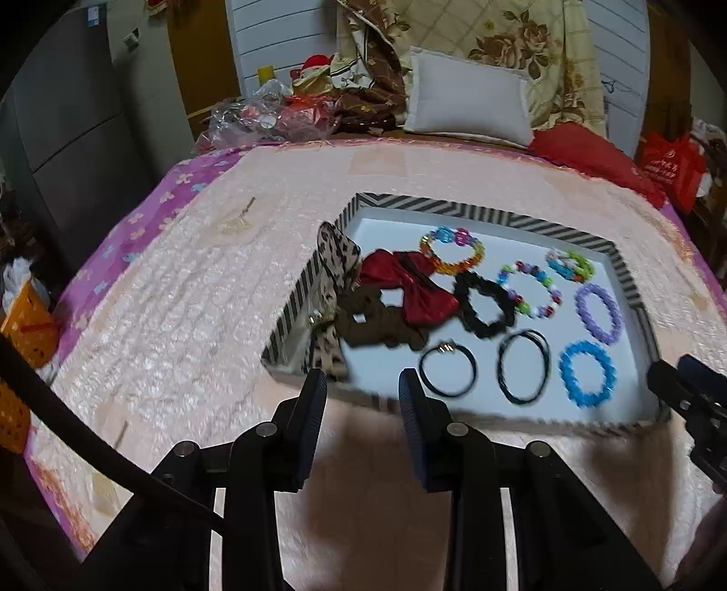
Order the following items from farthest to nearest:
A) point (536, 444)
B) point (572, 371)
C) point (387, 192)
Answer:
point (387, 192) → point (572, 371) → point (536, 444)

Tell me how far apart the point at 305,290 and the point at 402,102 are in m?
0.77

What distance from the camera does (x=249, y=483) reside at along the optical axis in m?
0.05

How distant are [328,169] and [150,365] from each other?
409 millimetres

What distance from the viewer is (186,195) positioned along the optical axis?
46.3 cm

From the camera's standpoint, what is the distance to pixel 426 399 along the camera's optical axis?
9.5cm

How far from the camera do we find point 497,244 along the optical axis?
0.927 ft

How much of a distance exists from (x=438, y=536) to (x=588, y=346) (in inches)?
7.68

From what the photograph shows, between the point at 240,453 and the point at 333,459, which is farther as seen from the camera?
the point at 333,459

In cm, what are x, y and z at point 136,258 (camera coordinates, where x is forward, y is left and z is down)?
(32.7, 35.7, -7.3)

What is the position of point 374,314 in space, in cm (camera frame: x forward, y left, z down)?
(20.0, -0.7, 0.7)

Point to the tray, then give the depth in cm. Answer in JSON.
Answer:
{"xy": [477, 213], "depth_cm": 27.9}

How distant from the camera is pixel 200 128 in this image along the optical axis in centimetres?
95.9

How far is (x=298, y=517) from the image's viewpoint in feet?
0.45

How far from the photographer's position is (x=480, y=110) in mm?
625

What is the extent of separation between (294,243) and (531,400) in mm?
287

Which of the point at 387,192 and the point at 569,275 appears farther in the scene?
the point at 387,192

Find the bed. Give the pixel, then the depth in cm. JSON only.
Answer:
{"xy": [191, 291], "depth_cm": 27.8}

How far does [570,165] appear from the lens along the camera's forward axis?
46.0 cm
